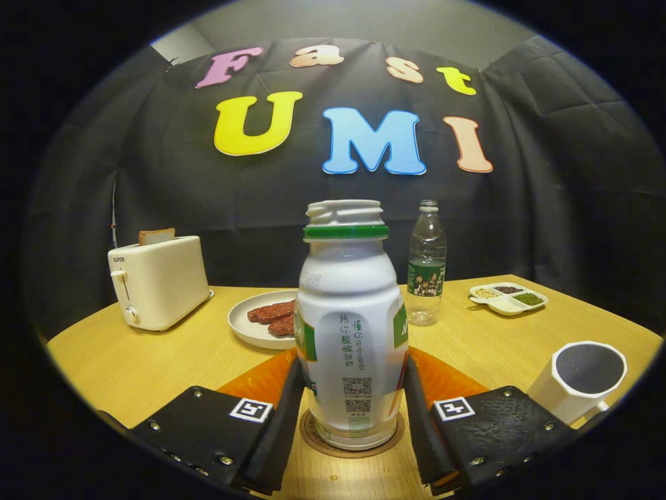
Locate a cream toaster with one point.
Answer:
(157,282)

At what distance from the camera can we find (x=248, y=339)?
25.8 cm

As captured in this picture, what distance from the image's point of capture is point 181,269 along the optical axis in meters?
0.35

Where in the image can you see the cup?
(578, 380)

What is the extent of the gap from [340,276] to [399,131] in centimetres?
80.0

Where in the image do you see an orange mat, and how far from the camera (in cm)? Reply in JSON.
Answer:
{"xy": [259, 378], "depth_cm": 9.2}

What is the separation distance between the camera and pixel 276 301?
39.9 centimetres

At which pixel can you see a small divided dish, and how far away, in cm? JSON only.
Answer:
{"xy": [508, 298], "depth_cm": 35.8}

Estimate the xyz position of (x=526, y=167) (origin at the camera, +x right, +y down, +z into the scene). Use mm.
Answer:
(773, -411, 618)

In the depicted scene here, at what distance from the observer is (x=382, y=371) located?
8.7 centimetres

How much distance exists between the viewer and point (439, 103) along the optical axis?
26.46 inches

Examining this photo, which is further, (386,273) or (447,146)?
(447,146)

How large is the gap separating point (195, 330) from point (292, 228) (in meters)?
0.45

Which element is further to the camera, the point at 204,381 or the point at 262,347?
the point at 262,347

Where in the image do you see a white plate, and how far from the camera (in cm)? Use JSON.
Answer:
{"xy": [246, 323], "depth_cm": 31.6}

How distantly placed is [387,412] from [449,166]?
2.778 ft

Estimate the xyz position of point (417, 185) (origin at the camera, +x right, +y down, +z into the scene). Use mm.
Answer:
(279, -254, 698)

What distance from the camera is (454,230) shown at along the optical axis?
0.71m

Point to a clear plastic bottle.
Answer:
[427,264]

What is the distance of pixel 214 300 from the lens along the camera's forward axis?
44.6 cm

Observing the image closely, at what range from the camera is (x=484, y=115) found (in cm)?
66.7

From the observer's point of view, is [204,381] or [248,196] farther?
[248,196]

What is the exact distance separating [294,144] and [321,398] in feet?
2.43
